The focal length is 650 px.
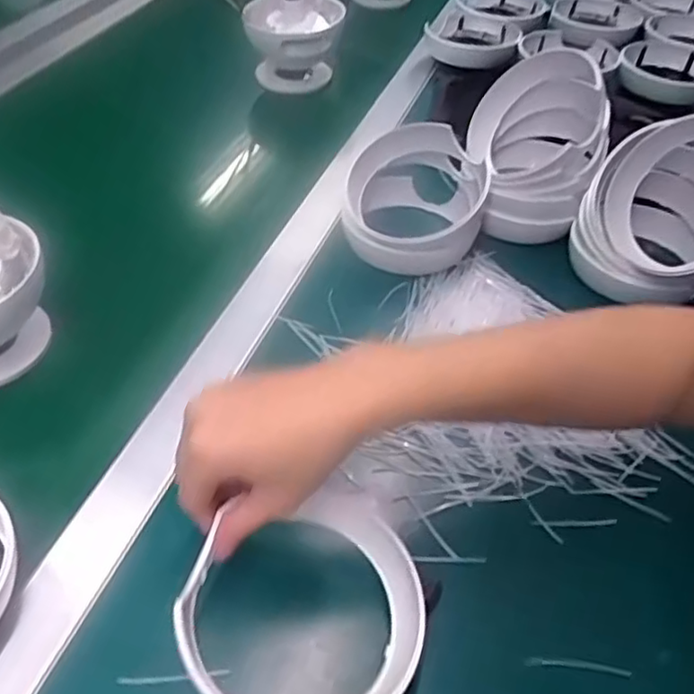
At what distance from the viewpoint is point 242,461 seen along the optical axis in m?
0.30

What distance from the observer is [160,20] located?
0.71 meters

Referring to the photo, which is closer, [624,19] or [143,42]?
[143,42]

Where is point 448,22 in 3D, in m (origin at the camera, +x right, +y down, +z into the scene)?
(0.131, -0.420, 0.868)

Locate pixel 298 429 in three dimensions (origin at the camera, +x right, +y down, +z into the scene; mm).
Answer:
(-22, 38, 296)

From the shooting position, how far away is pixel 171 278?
36.82 inches

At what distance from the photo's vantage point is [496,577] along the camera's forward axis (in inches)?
14.70

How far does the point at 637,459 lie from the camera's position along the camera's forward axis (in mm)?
434

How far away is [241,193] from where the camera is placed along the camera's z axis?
838mm

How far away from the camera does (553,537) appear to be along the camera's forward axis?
395mm

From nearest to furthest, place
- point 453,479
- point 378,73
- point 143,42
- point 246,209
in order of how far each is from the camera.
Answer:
point 453,479 < point 143,42 < point 246,209 < point 378,73

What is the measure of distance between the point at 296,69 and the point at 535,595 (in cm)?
66.9

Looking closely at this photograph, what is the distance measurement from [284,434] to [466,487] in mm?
162

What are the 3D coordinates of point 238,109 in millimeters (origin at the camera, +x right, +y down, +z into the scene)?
(-133, -290, 801)

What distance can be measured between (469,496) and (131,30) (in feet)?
2.02

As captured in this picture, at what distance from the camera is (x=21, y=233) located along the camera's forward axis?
457 millimetres

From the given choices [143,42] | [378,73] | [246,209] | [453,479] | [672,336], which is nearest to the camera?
[672,336]

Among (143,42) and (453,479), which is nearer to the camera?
(453,479)

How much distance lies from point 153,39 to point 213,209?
0.22m

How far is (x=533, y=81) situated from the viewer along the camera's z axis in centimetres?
58.3

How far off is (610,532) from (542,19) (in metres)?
0.74

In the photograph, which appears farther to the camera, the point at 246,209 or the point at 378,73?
the point at 378,73

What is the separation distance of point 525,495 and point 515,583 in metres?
0.06
